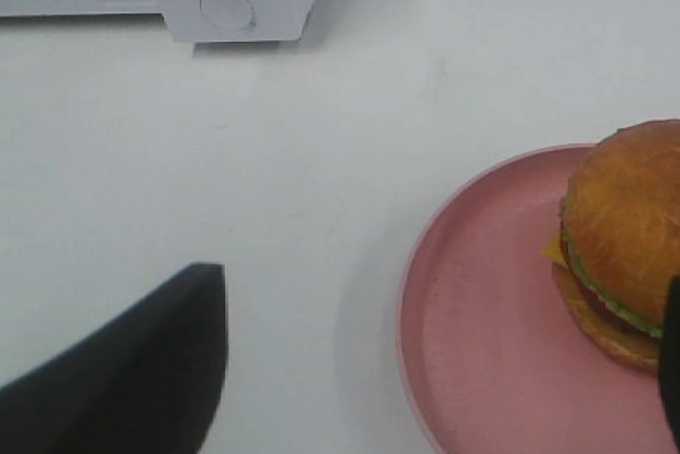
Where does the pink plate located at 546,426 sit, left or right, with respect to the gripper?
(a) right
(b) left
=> (a)
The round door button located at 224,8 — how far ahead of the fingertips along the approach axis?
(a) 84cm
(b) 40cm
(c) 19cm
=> (b)
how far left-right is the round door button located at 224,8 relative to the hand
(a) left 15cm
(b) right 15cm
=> (a)
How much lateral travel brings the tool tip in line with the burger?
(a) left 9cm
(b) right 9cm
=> (b)
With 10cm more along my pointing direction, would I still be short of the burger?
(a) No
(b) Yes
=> (b)
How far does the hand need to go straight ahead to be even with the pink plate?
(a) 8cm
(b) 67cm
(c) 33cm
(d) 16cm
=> (d)
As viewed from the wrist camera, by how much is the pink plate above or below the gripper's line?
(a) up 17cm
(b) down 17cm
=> (b)
